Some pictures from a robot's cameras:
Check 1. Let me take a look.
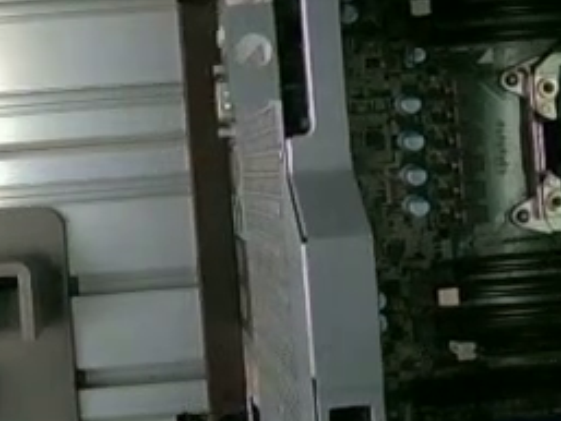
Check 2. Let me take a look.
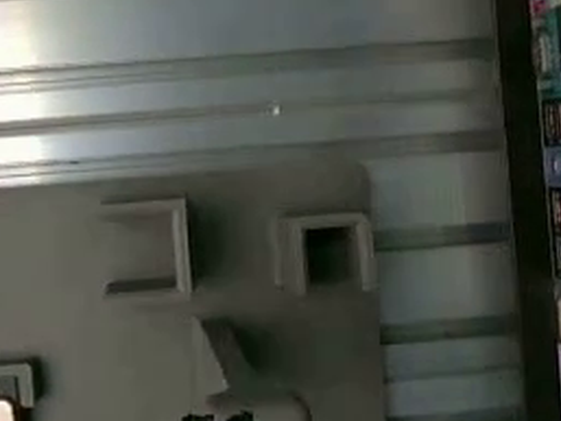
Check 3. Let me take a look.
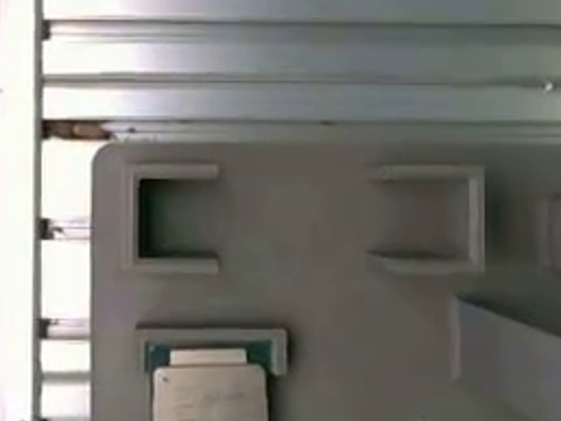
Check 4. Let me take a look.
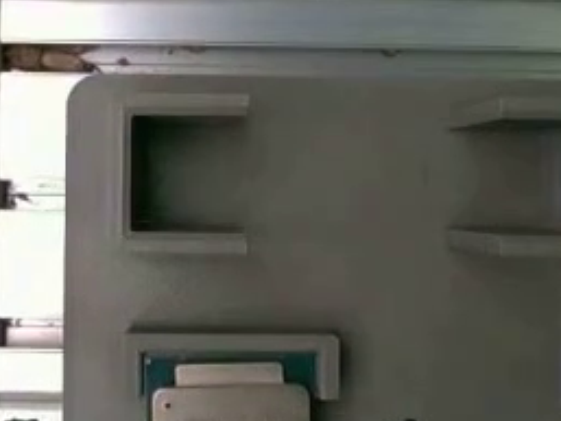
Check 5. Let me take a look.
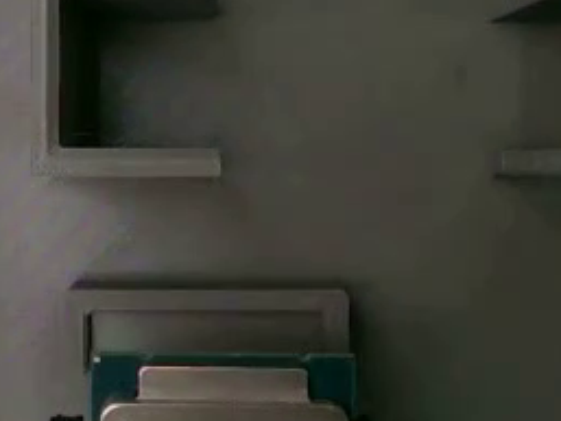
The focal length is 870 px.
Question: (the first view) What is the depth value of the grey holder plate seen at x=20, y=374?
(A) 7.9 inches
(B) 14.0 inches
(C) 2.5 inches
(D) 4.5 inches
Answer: B

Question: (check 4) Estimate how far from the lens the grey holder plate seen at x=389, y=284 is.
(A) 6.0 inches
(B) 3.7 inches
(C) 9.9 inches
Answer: C

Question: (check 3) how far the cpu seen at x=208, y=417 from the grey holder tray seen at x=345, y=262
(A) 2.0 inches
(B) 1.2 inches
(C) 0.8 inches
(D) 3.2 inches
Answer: D

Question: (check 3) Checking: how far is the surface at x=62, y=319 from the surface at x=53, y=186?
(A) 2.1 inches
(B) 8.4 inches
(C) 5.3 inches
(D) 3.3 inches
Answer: A

